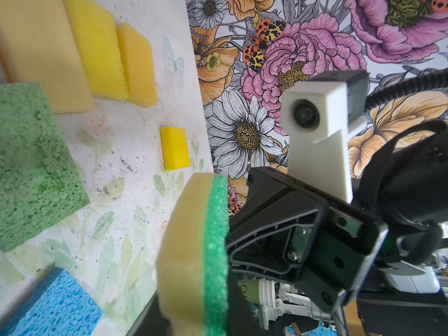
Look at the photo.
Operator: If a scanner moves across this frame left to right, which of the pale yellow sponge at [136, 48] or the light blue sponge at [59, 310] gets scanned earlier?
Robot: The light blue sponge
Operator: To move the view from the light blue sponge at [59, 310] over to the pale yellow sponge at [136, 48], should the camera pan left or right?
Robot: Right
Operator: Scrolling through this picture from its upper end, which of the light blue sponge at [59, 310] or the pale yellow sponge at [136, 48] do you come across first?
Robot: The pale yellow sponge
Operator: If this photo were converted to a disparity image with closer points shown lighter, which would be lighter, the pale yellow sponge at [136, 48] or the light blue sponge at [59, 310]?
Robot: The light blue sponge
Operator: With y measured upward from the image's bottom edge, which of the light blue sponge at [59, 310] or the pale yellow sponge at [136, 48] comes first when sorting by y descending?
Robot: The pale yellow sponge
